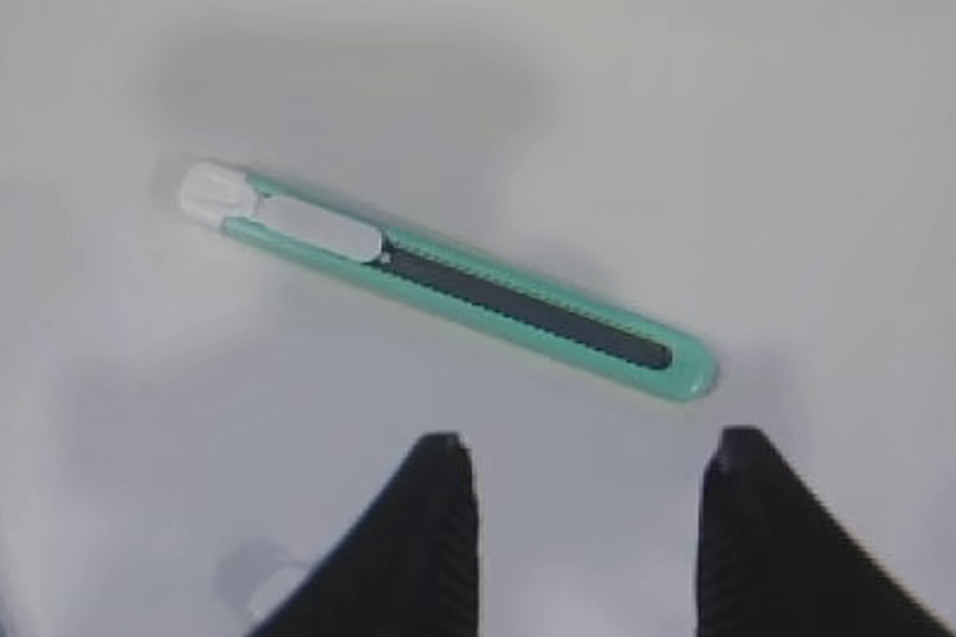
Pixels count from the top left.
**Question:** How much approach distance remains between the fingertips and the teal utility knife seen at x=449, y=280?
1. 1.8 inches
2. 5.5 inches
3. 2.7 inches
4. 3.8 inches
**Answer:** 2

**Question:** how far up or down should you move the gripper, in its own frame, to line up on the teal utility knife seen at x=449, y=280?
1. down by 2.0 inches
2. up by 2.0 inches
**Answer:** 1

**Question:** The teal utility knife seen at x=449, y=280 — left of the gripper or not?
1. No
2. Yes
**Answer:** 2

